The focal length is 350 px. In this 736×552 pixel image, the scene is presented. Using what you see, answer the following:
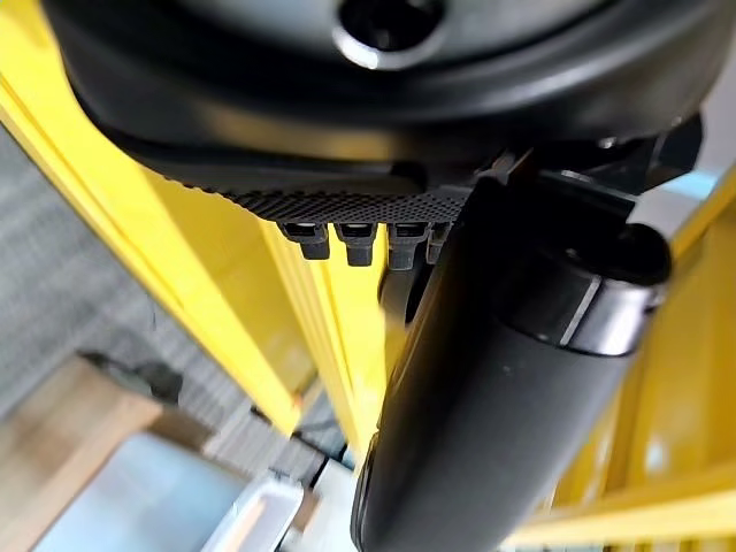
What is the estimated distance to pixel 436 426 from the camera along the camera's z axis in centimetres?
6.3

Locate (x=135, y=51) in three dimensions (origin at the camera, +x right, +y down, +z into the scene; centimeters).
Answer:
(-2.9, -2.8, 4.0)

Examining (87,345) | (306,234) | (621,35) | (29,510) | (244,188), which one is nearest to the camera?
(621,35)

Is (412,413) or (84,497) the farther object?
(84,497)

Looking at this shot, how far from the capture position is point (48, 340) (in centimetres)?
72.7

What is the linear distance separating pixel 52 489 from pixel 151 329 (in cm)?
40.3

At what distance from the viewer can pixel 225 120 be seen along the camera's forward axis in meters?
0.05

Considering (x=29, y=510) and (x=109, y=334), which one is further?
(x=109, y=334)

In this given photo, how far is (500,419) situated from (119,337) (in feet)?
3.50

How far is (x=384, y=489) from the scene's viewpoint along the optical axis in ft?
0.25

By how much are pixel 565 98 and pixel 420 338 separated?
0.04m

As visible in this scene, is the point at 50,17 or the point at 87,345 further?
the point at 87,345

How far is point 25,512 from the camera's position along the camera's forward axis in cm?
62.7

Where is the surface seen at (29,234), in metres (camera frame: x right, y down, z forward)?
(-0.652, -0.109, 0.628)

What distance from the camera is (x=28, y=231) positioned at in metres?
0.63

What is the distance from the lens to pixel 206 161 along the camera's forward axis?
5.5 centimetres

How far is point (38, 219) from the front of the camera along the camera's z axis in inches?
24.88

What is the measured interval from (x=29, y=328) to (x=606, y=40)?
98.4 centimetres

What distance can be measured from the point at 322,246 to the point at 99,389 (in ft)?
2.60

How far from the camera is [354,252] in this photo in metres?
0.17

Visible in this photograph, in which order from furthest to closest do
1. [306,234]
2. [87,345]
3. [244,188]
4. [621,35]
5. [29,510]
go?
[87,345], [29,510], [306,234], [244,188], [621,35]

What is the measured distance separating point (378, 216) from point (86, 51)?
0.06m

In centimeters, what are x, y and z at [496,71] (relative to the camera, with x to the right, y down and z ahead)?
(1.3, -2.5, 4.0)
